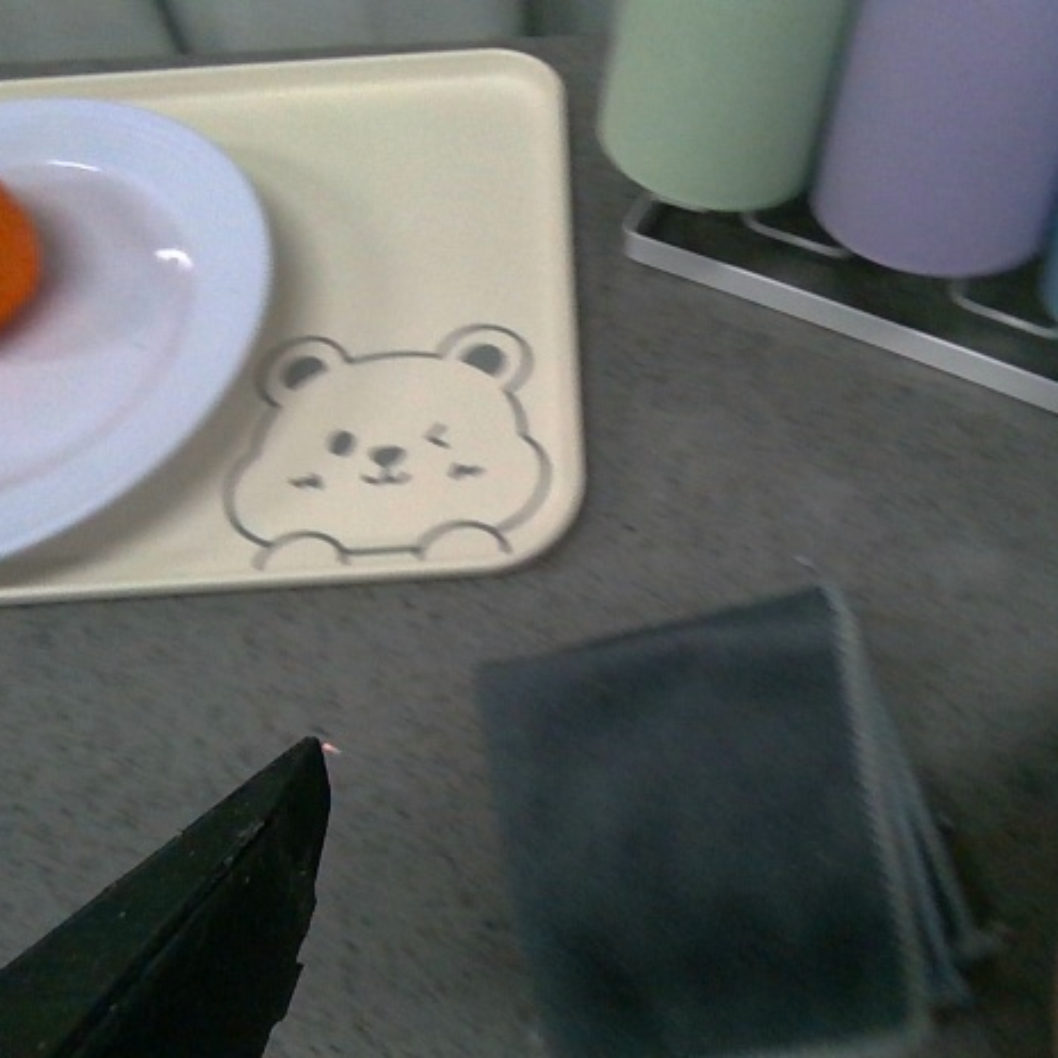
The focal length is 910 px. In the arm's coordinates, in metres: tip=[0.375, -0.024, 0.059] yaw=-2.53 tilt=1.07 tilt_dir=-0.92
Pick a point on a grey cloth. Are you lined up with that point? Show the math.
Grey cloth: at (735, 888)
Spot straight below the gripper: (667, 962)
Gap right in the image: about 0.018 m
Gap up in the image: about 0.019 m
Image right, in the arm's axes = (cos(yaw), sin(yaw)) = (cos(-2.53), sin(-2.53)) = (-0.819, -0.574)
Image up, in the arm's axes = (-sin(yaw), cos(yaw)) = (0.574, -0.819)
Move = gap right * image right + gap up * image up = 0.018 * (-0.819, -0.574) + 0.019 * (0.574, -0.819) = (-0.004, -0.026) m
Goal = tip + move = (0.375, -0.024) + (-0.004, -0.026) = (0.371, -0.050) m
Distance to move = sqrt((-0.004)^2 + (-0.026)^2) = 0.026 m
Lined up (within 0.02 m)? 0.026 >= 0.02, so no
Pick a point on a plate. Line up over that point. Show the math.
Plate: at (5, 443)
Spot straight below the gripper: (667, 962)
Gap right in the image: about -0.243 m
Gap up in the image: about 0.176 m
Image right, in the arm's axes = (cos(yaw), sin(yaw)) = (cos(-2.53), sin(-2.53)) = (-0.819, -0.574)
Image up, in the arm's axes = (-sin(yaw), cos(yaw)) = (0.574, -0.819)
Move = gap right * image right + gap up * image up = -0.243 * (-0.819, -0.574) + 0.176 * (0.574, -0.819) = (0.300, -0.005) m
Goal = tip + move = (0.375, -0.024) + (0.300, -0.005) = (0.675, -0.029) m
Distance to move = sqrt(0.300^2 + (-0.005)^2) = 0.300 m
Already lined up (within 0.02 m)? 0.300 >= 0.02, so no
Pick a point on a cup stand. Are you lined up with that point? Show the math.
Cup stand: at (983, 329)
Spot straight below the gripper: (667, 962)
Gap right in the image: about 0.122 m
Gap up in the image: about 0.217 m
Image right, in the arm's axes = (cos(yaw), sin(yaw)) = (cos(-2.53), sin(-2.53)) = (-0.819, -0.574)
Image up, in the arm's axes = (-sin(yaw), cos(yaw)) = (0.574, -0.819)
Move = gap right * image right + gap up * image up = 0.122 * (-0.819, -0.574) + 0.217 * (0.574, -0.819) = (0.025, -0.248) m
Goal = tip + move = (0.375, -0.024) + (0.025, -0.248) = (0.400, -0.272) m
Distance to move = sqrt(0.025^2 + (-0.248)^2) = 0.249 m
Lined up (within 0.02 m)? 0.249 >= 0.02, so no
